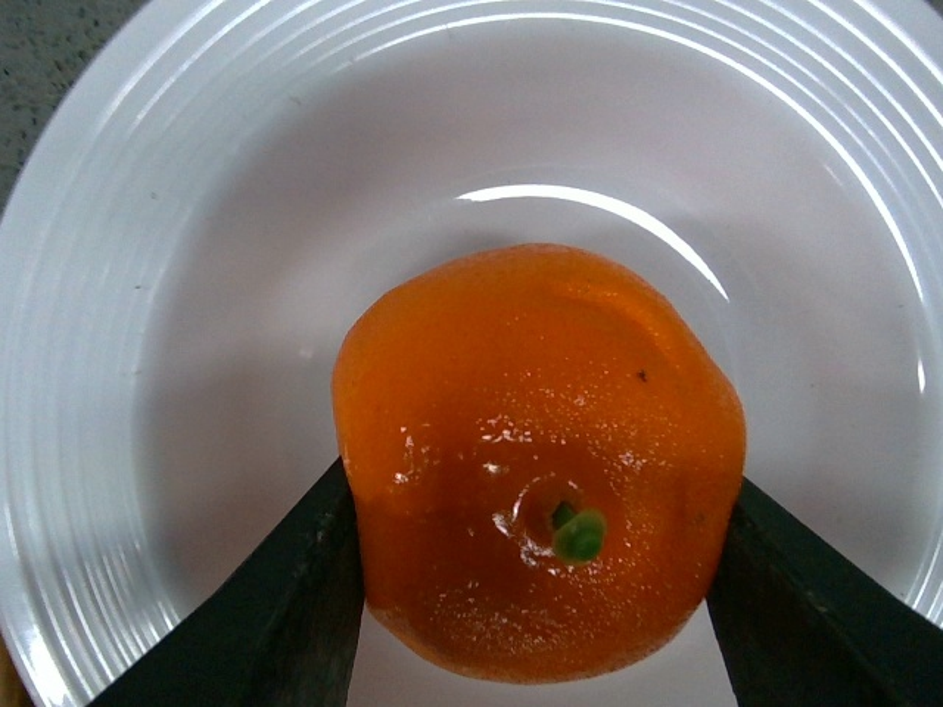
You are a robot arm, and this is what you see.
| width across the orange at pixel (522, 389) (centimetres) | 6 |
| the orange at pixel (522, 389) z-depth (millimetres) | 78 |
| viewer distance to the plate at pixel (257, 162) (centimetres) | 11 |
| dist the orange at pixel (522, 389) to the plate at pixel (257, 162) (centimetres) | 7 |
